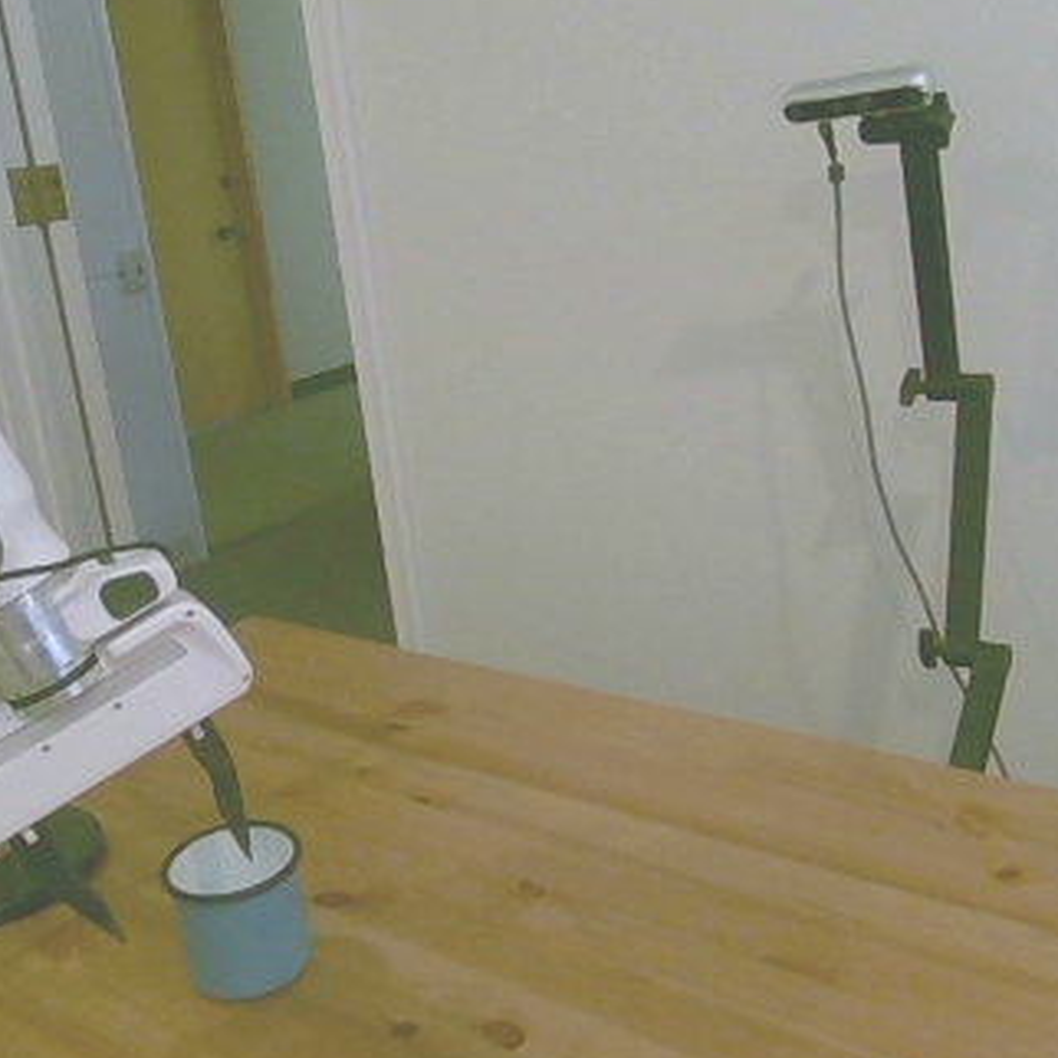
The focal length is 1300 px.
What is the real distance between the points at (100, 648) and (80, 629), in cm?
3.1
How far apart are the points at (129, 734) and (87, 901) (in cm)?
10.3
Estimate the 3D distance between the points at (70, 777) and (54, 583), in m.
0.117
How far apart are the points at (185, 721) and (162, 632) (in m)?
0.056
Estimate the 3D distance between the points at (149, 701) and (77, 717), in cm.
4.1
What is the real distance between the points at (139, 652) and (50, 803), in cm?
9.7
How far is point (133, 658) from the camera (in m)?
0.741
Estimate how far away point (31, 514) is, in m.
0.701
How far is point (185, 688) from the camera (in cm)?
75.2
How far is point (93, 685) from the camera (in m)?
0.734
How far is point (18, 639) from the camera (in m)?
0.687
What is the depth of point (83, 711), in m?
0.733
